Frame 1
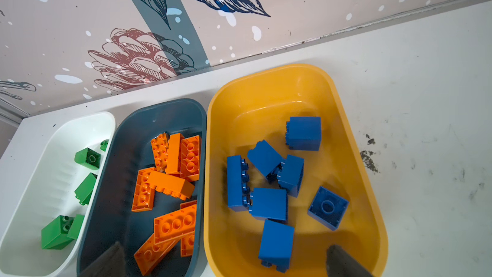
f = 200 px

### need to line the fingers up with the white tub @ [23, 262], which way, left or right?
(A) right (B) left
B

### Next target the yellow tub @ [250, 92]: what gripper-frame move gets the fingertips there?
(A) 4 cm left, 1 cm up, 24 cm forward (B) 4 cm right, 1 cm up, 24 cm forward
B

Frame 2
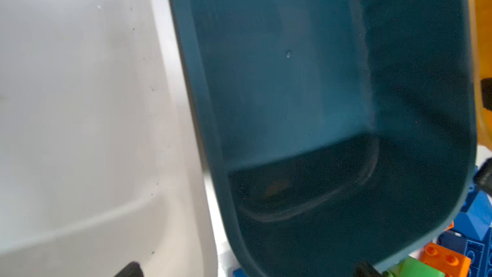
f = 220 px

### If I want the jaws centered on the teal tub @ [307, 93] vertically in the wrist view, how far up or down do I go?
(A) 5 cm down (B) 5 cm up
B

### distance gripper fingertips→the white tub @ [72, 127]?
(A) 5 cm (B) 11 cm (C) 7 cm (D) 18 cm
B

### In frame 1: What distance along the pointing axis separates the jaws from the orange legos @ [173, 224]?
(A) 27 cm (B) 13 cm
B

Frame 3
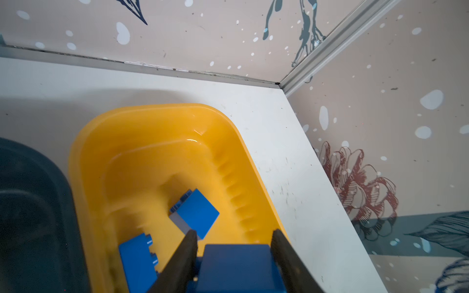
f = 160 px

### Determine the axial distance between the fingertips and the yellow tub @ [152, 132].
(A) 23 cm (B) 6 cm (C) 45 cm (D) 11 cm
D

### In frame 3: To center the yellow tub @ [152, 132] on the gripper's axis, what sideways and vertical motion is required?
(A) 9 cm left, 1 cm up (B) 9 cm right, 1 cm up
A

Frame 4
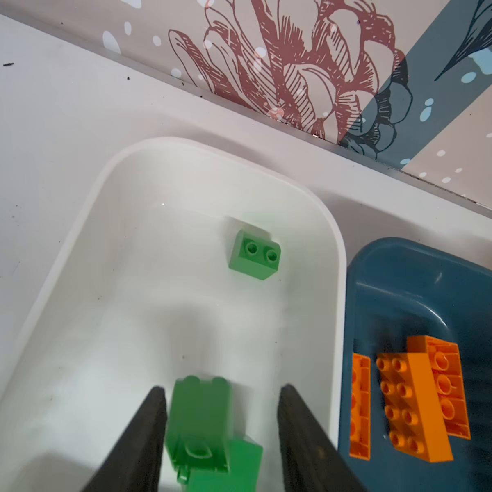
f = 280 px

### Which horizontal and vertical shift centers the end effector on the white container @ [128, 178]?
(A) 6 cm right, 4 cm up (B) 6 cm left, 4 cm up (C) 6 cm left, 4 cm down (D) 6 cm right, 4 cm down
B

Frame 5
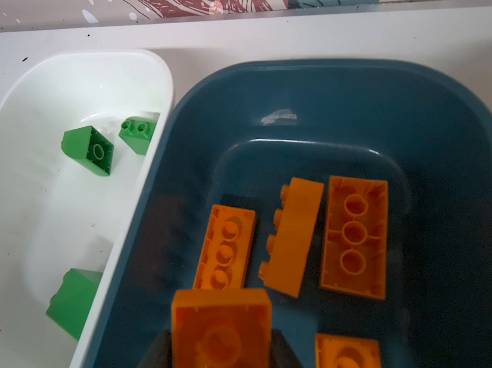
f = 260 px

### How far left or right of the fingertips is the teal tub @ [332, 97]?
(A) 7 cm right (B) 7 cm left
A

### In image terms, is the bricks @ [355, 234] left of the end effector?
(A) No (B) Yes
A

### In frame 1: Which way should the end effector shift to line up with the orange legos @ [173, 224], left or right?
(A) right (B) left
B

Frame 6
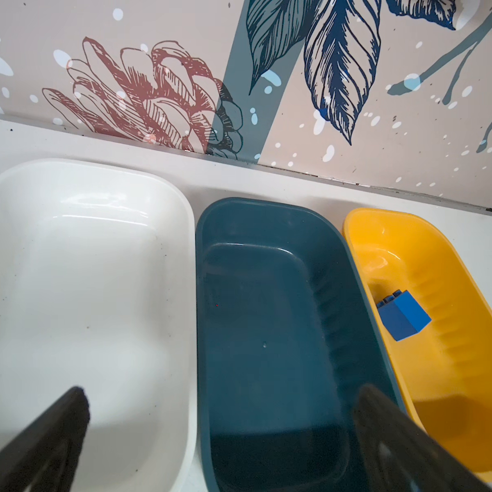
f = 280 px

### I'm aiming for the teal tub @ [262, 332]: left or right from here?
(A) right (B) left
A

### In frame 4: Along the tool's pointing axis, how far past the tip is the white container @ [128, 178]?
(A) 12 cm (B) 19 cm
A

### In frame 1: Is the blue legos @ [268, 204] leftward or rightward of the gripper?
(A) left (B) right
B

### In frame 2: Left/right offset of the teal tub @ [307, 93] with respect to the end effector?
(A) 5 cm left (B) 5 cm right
B

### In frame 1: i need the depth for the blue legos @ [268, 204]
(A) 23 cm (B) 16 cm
A

